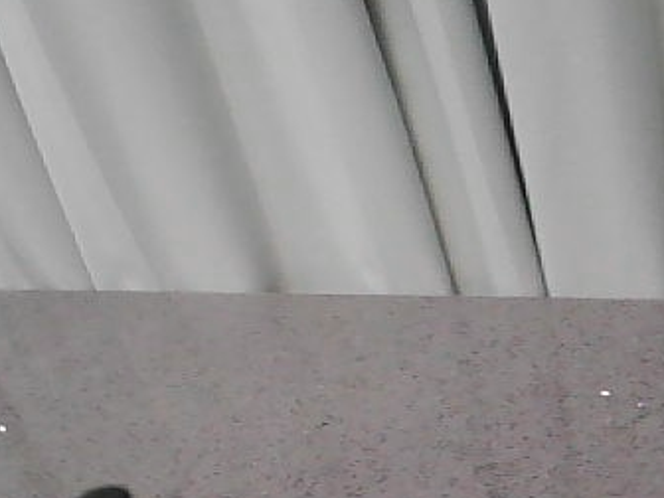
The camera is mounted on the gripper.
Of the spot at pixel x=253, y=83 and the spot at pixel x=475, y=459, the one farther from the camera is the spot at pixel x=253, y=83.
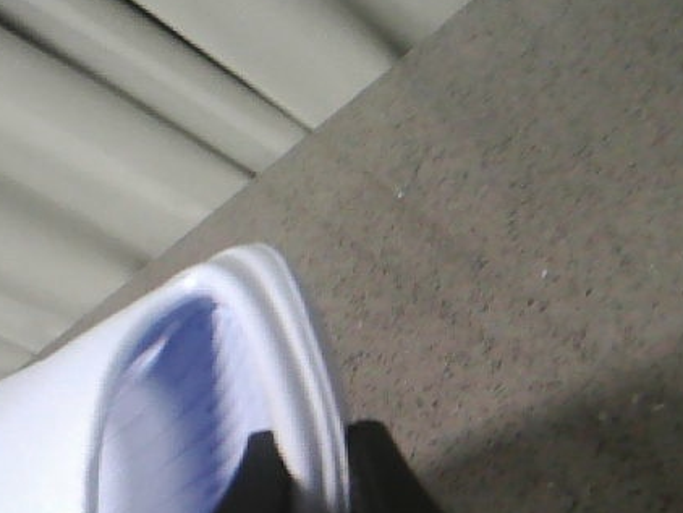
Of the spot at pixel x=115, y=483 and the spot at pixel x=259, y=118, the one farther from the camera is the spot at pixel x=259, y=118.
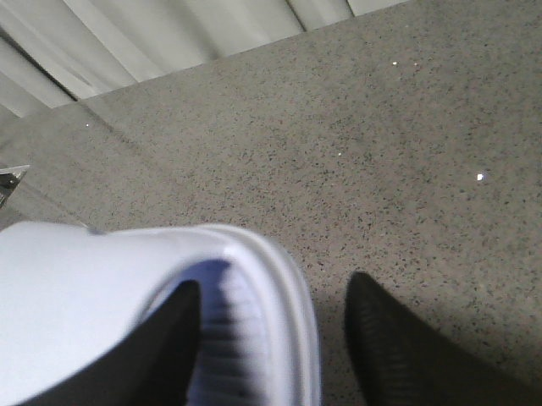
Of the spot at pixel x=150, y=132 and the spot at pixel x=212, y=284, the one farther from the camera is the spot at pixel x=150, y=132.
